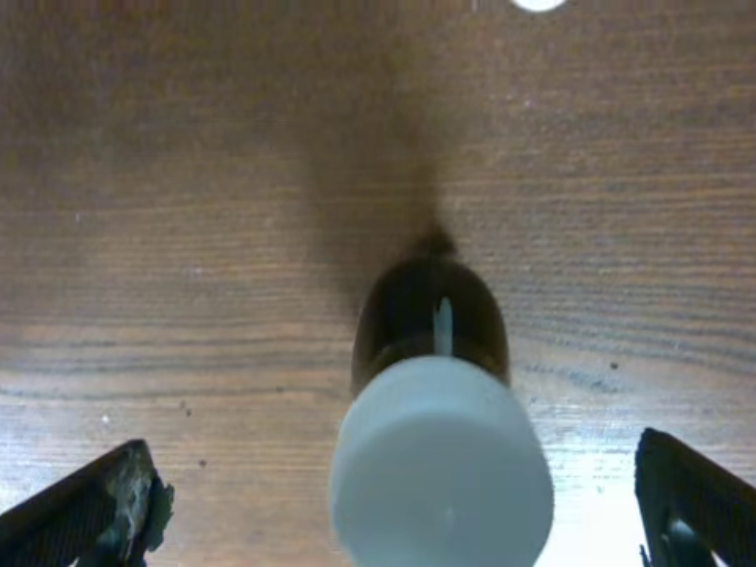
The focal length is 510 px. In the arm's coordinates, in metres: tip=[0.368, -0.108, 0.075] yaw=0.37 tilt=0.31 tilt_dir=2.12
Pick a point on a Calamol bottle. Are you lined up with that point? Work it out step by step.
Calamol bottle: at (440, 495)
Spot straight below the gripper: (389, 353)
Error right in the image ~ 0.010 m
Error up in the image ~ 0.012 m (measured parallel to the ground, though from here the point appears below the landing spot)
Image right, in the arm's axes = (cos(yaw), sin(yaw)) = (cos(0.37), sin(0.37)) = (0.932, 0.362)
Image up, in the arm's axes = (-sin(yaw), cos(yaw)) = (-0.362, 0.932)
Move = error right * image right + error up * image up = 0.010 * (0.932, 0.362) + 0.012 * (-0.362, 0.932) = (0.005, 0.015) m
New position = tip + move = (0.368, -0.108) + (0.005, 0.015) = (0.373, -0.093) m
Distance to move = sqrt(0.005**2 + 0.015**2) = 0.016 m
Lined up (within 0.02 m)? 0.016 < 0.02, so yes
